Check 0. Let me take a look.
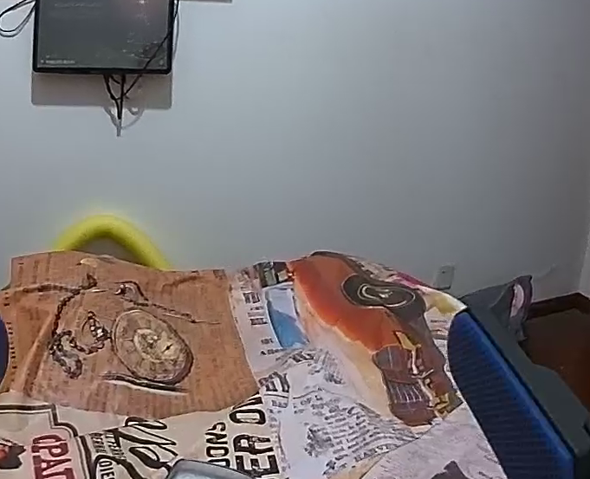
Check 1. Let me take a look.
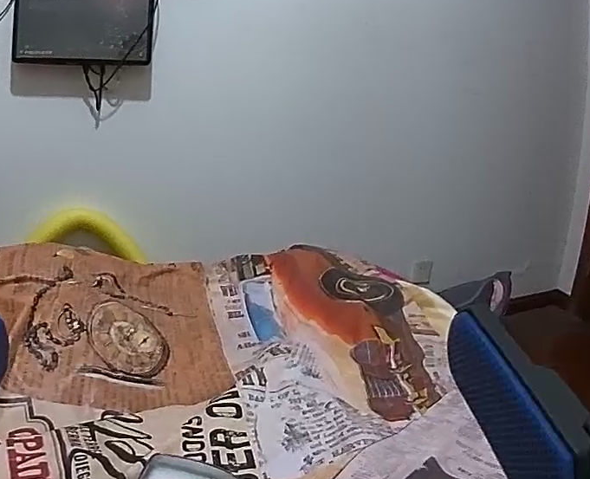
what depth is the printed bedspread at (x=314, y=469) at 48.7 cm.
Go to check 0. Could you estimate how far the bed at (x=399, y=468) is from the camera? 46.8 cm.
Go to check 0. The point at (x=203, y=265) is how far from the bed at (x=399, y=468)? 127.5 cm.
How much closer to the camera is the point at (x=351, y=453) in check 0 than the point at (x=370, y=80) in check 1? 118.1 cm.
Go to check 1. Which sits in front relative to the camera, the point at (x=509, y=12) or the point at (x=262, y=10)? The point at (x=262, y=10).
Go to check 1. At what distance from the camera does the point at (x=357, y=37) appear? 163.6 cm.
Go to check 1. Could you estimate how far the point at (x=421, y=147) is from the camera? 184.2 cm.
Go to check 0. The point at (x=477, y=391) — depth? 11.2 cm.
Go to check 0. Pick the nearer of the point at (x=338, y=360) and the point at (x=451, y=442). The point at (x=451, y=442).
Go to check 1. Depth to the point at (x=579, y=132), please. 212.8 cm.
